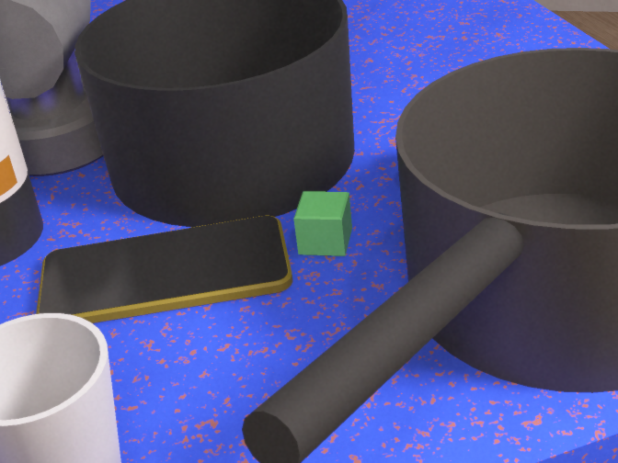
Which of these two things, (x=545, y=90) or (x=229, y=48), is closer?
(x=545, y=90)

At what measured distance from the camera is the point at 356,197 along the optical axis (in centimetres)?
62.7

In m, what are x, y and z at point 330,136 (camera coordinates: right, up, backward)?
(0.013, 0.058, -0.619)

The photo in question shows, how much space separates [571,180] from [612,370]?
6.33 inches

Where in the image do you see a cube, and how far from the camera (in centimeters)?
[323, 223], 56.7 centimeters

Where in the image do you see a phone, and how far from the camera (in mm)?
(166, 270), 571 mm

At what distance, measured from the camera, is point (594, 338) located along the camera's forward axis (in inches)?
17.87

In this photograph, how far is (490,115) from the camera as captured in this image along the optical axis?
0.569 meters

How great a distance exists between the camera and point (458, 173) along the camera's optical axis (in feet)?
1.894

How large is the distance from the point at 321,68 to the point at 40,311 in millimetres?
211

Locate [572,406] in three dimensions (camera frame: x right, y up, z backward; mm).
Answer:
(120, -80, -468)

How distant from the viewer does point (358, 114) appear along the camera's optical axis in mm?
714

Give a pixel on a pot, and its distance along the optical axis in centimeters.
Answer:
[556, 276], 43.7 centimeters

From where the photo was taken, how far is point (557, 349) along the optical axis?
461mm

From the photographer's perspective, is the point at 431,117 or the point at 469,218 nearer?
the point at 469,218

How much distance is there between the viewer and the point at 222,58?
0.728 metres

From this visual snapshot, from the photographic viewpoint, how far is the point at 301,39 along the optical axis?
0.700m

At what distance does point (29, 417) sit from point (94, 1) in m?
0.639

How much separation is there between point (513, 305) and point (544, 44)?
37.2 centimetres
